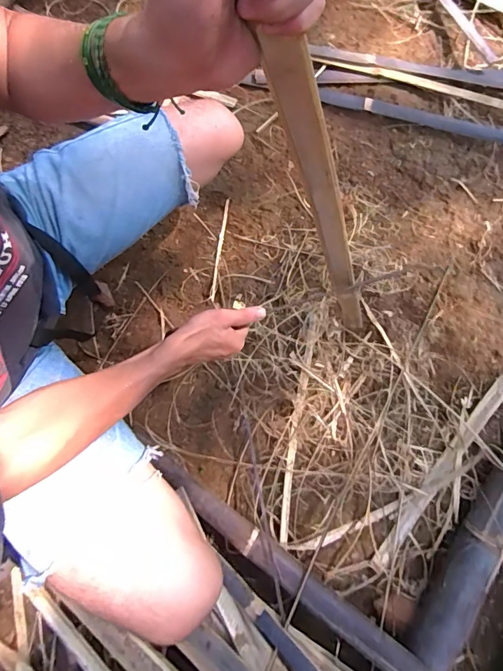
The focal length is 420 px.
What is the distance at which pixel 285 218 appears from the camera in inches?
34.40

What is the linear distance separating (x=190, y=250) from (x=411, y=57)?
72.3 centimetres

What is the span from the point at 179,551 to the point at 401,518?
1.532ft

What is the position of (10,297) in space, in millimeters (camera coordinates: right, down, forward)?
(-246, -45, 429)

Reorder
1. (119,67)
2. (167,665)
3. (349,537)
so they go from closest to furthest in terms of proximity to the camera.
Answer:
(119,67)
(167,665)
(349,537)

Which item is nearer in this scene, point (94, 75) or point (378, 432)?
point (94, 75)

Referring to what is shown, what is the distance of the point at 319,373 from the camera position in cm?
83.5

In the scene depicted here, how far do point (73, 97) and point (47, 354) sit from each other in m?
0.381

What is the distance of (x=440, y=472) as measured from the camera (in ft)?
2.706

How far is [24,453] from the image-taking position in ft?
1.400

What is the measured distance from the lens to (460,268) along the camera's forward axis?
0.871m

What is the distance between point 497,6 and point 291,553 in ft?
4.213

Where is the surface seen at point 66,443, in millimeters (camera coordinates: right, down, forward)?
(-184, 99, 452)

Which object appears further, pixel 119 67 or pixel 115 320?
pixel 115 320

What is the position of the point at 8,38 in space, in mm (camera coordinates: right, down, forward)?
(-198, -242, 296)

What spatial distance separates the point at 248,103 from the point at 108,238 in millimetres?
537

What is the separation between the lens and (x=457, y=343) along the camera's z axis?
2.776 ft

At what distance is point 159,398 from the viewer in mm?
832

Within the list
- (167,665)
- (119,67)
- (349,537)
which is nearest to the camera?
(119,67)

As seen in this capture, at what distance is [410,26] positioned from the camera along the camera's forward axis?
903 millimetres

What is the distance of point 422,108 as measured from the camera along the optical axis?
90.0cm

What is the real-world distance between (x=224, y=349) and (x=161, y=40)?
17.62 inches

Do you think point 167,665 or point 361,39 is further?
point 361,39
